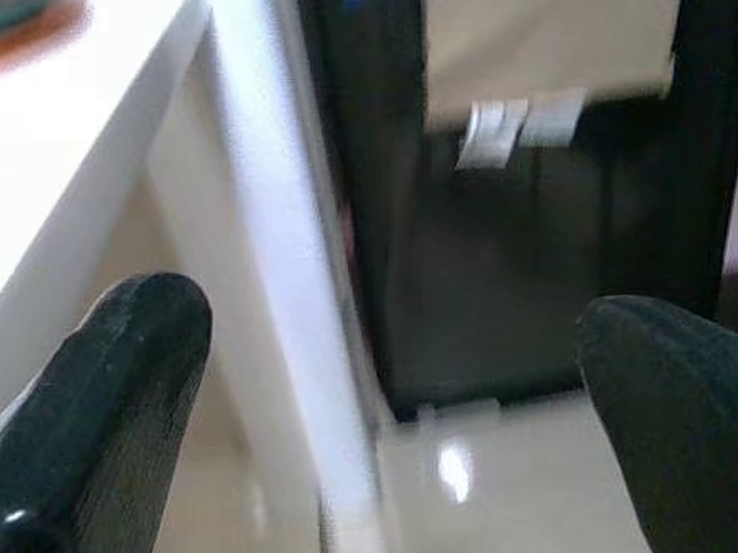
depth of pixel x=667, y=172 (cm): 94.7
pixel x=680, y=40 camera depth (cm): 84.4
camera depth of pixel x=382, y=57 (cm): 81.8
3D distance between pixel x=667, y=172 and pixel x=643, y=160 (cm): 4.3
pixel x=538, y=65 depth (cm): 83.1
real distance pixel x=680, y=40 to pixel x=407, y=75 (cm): 34.3
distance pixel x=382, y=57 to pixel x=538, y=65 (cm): 19.3
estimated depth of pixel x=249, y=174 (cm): 74.9
